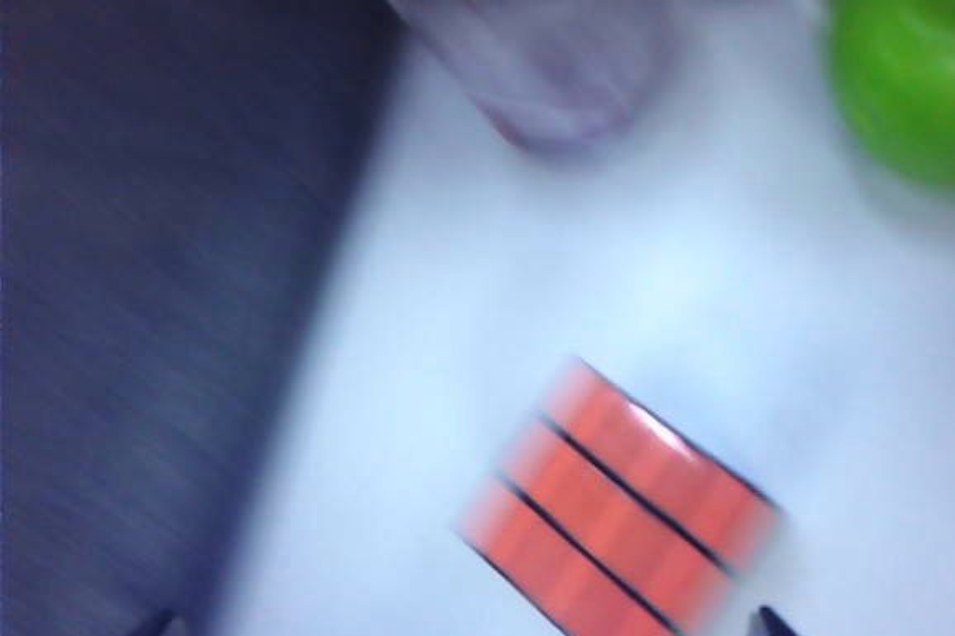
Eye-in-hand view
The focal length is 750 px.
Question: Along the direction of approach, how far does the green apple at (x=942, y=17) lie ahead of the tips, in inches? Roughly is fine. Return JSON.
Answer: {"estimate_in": 5}

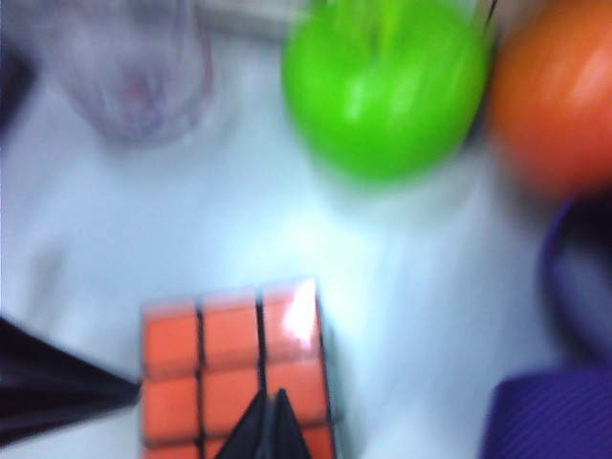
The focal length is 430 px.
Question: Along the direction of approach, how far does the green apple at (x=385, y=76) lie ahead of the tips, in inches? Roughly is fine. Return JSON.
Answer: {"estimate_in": 4}

